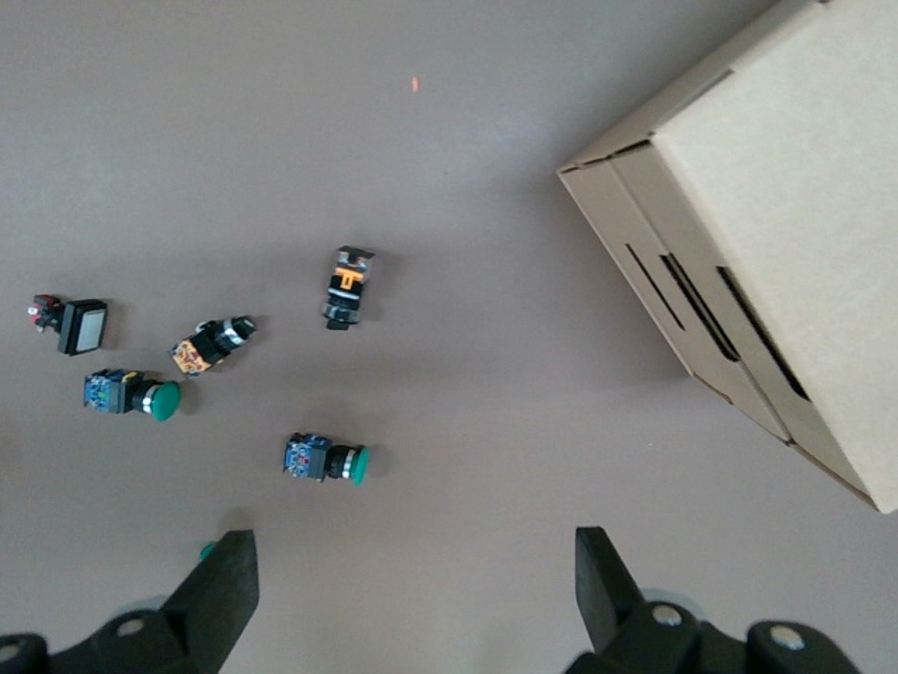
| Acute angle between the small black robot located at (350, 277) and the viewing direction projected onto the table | 13 degrees |
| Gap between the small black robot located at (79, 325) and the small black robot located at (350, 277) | 21.0 centimeters |
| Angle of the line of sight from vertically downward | 13 degrees |
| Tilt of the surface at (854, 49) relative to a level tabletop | 1 degree |
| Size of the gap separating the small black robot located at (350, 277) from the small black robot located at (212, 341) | 7.2 centimeters |
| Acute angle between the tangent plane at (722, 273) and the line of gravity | 1 degree |
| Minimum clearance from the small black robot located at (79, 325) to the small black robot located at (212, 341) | 6.9 centimeters |
